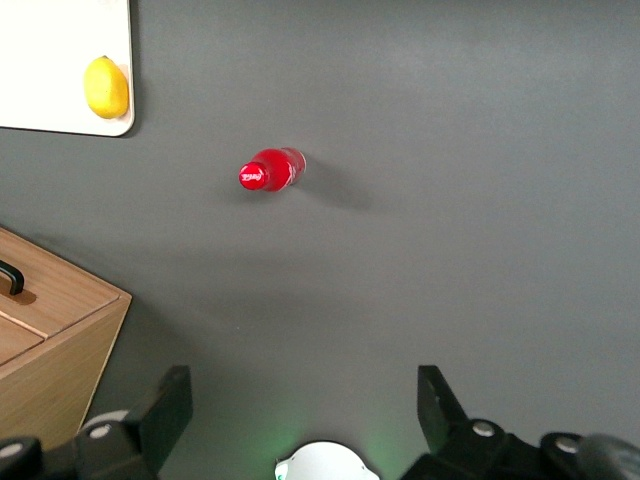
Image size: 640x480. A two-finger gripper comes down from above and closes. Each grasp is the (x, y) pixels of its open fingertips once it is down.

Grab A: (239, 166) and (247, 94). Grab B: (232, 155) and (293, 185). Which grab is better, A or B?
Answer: B

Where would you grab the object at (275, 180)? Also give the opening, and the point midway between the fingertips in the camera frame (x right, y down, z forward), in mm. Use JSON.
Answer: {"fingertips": [[258, 208], [272, 141]], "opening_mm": 75, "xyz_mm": [-65, -71, 422]}

